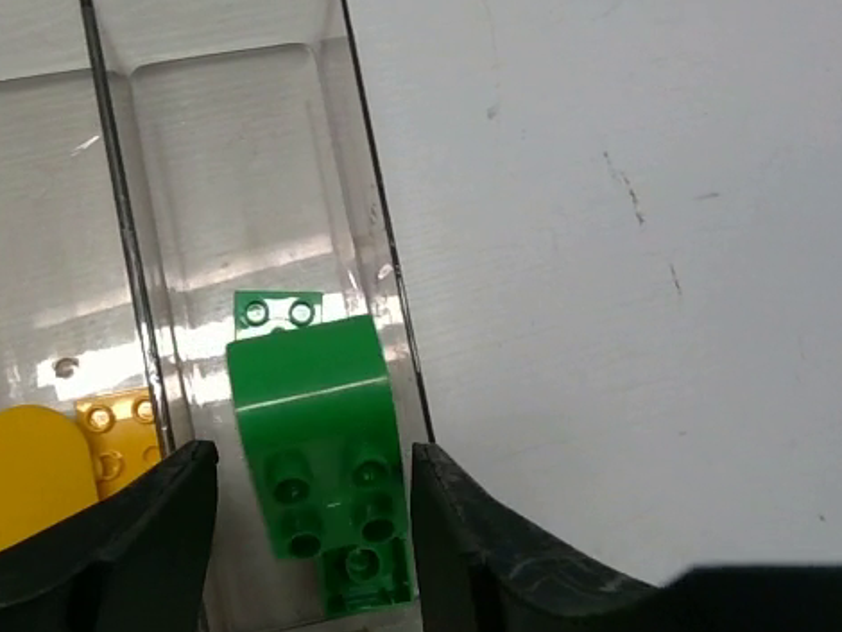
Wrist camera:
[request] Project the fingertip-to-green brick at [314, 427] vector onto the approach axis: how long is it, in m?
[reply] 0.007
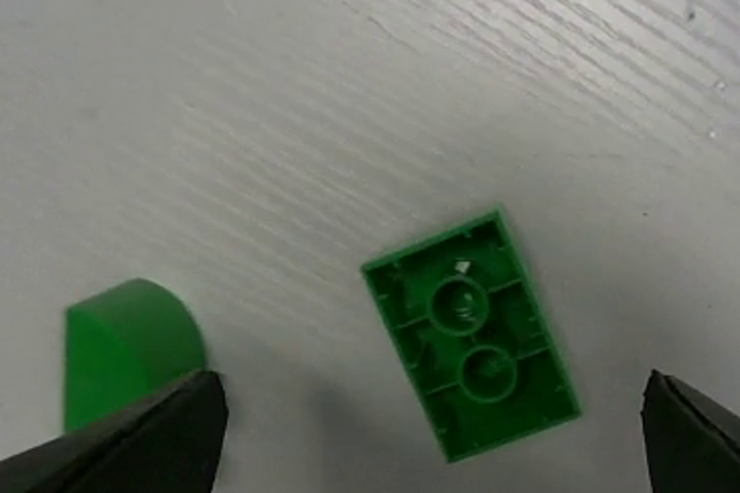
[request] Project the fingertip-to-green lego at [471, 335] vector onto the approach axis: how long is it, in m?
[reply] 0.020
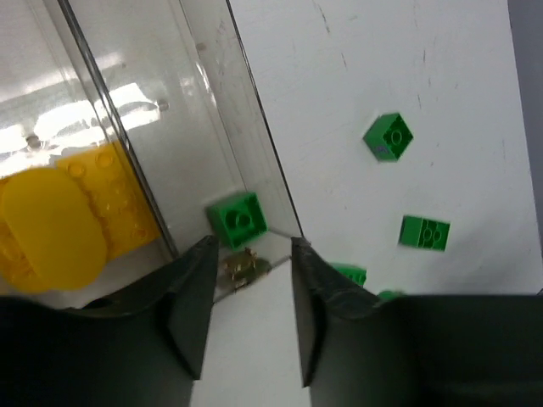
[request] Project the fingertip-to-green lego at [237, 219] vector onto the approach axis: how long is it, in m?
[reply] 0.057
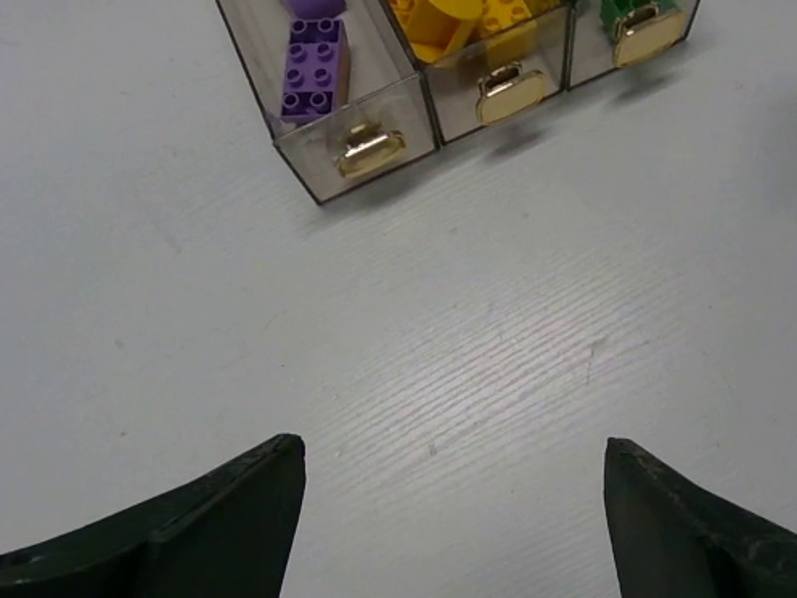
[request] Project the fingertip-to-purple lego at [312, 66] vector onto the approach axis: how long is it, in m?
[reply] 0.283
